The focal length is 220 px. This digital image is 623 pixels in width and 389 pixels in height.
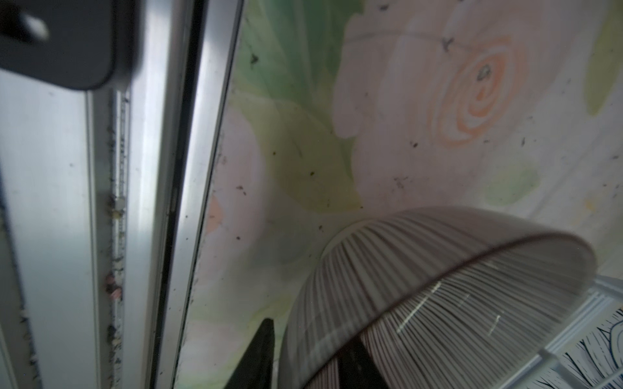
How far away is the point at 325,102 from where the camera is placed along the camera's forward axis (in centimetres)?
7.8

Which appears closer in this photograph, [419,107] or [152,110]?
[152,110]

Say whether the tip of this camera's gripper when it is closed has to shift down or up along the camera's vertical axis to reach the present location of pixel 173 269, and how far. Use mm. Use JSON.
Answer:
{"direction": "up", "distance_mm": 25}

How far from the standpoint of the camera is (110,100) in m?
0.06

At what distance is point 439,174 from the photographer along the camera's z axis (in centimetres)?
10.8

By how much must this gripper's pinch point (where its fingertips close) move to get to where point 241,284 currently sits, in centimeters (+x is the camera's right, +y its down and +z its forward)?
(-2.9, -1.5, 1.1)

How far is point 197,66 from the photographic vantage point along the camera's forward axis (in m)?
0.07

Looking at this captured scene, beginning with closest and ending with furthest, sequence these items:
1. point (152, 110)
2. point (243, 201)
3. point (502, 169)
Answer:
point (152, 110), point (243, 201), point (502, 169)

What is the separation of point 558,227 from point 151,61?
267 millimetres

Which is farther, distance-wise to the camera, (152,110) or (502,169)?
(502,169)

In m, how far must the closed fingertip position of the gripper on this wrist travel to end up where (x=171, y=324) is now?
0.07

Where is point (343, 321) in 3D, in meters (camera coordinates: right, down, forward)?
(0.011, 0.031, 0.063)

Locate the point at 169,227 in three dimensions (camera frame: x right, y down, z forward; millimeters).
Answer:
(-54, 8, 87)

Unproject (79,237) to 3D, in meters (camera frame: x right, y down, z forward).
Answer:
(-0.080, 0.010, 0.078)

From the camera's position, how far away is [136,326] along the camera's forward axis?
0.333 ft

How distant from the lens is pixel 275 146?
0.08m

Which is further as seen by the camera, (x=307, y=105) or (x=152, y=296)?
(x=152, y=296)

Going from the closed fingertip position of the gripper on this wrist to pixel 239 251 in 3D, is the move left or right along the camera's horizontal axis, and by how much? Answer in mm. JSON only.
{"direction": "left", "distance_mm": 28}

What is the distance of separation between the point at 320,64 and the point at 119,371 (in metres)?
0.17

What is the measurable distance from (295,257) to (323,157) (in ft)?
0.16

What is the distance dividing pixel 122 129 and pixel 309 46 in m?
0.06

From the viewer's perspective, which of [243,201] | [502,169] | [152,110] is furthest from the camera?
[502,169]

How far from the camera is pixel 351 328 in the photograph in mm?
60

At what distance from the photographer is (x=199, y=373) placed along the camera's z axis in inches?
5.02

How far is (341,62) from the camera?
7.3cm

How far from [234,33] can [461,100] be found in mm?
91

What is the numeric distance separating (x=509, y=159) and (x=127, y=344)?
0.703 feet
